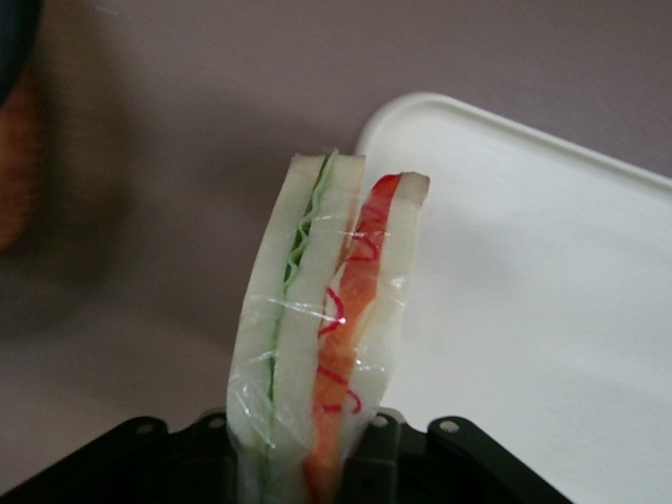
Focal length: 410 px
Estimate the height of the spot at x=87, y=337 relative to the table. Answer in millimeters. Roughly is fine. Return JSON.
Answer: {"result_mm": 0}
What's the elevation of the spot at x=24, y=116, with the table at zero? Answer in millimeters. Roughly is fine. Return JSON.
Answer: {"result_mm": 24}
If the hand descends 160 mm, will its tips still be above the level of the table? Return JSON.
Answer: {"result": false}
